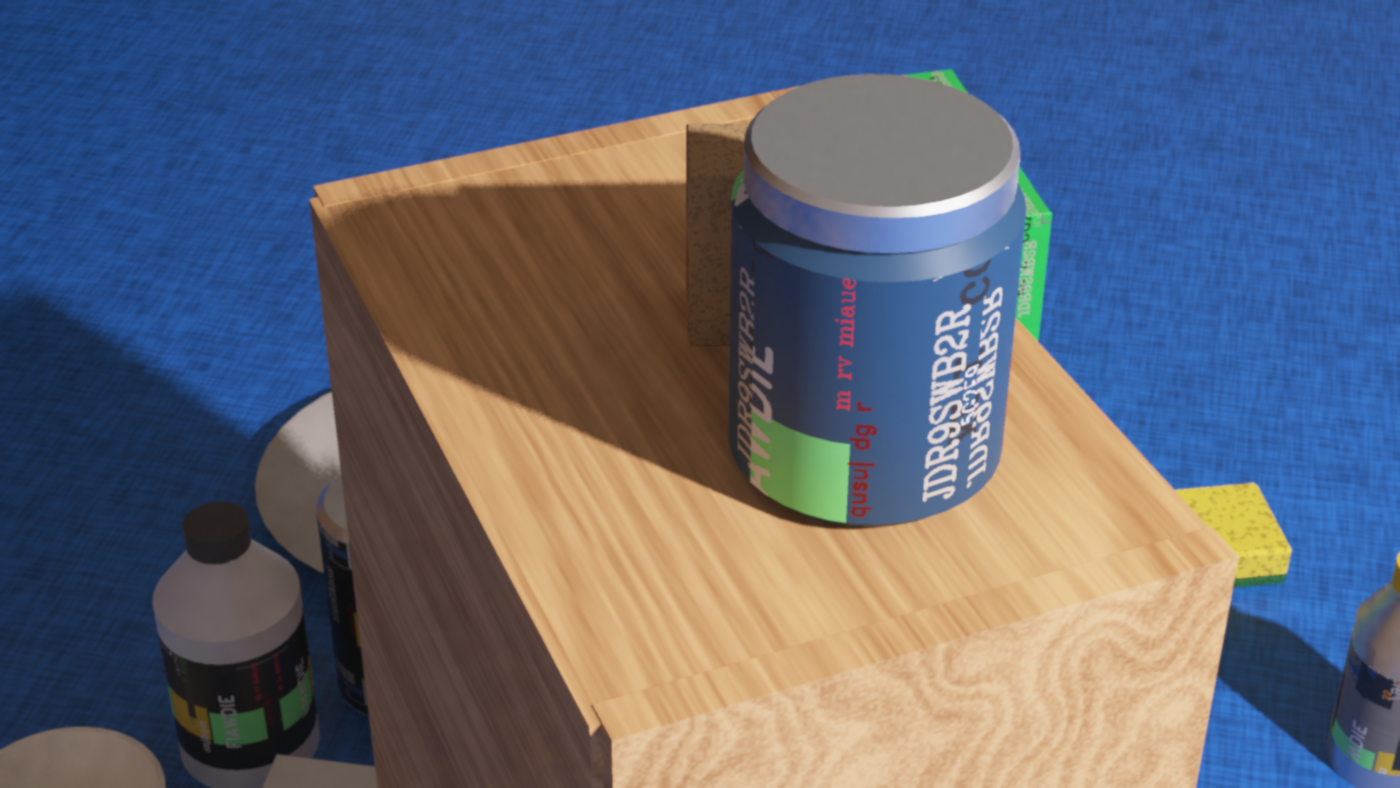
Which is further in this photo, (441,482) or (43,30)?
(43,30)

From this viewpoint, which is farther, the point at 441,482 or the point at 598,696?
the point at 441,482

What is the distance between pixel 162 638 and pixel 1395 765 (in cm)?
59.1

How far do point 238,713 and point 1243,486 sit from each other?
22.03 inches

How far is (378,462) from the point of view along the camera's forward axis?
805 mm

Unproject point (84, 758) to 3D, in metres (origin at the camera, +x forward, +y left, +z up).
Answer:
(1.132, 0.301, -0.178)

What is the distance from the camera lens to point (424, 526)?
753 millimetres

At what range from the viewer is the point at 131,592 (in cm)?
124.5

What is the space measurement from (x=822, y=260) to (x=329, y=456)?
0.755m

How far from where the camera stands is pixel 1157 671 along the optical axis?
674 mm

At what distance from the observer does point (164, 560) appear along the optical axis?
126.6cm

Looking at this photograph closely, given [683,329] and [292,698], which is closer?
[683,329]

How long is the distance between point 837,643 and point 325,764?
1.698 feet

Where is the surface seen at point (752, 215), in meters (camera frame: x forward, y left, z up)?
(0.632, -0.014, 0.049)

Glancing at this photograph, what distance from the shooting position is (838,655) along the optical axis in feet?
2.052

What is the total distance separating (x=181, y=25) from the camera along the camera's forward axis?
5.796 feet

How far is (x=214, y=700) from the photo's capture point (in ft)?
3.582
